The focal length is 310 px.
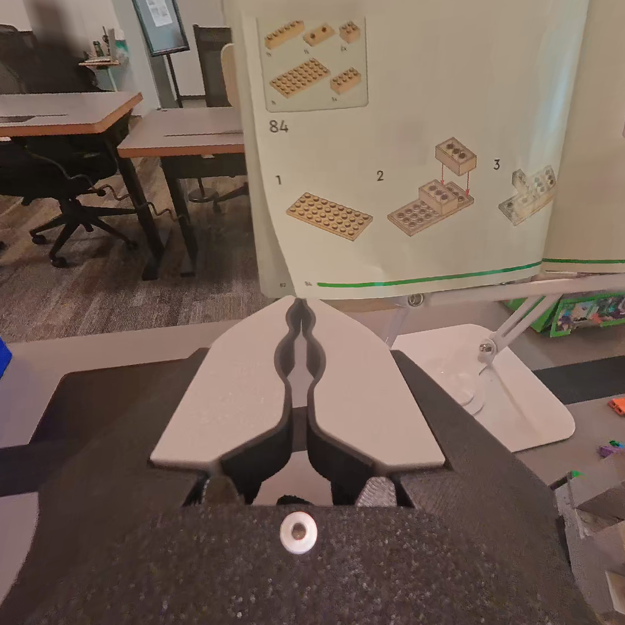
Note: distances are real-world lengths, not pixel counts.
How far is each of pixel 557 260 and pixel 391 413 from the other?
210 mm

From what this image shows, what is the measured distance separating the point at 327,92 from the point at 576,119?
0.502 feet

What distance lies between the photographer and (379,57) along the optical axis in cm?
16.4

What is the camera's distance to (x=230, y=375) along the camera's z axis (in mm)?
84

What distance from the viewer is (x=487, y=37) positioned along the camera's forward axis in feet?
0.545

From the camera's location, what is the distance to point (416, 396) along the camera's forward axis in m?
0.080

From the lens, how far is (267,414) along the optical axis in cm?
7.2

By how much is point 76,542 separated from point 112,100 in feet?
6.377

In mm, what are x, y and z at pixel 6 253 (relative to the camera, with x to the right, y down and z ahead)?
(-1897, -356, 1851)

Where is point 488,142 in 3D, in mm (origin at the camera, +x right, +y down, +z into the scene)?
(100, -96, 180)

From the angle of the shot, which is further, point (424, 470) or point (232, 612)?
point (424, 470)

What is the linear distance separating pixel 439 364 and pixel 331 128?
294 millimetres

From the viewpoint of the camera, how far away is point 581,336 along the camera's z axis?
0.424 m

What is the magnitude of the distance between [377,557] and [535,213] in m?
0.224

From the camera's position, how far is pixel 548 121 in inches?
7.23

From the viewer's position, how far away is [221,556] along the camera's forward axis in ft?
0.145

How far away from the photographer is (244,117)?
0.551 feet

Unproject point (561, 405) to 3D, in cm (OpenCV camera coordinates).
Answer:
(26.9, 10.2, 33.7)

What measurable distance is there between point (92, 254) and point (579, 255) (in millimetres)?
2284
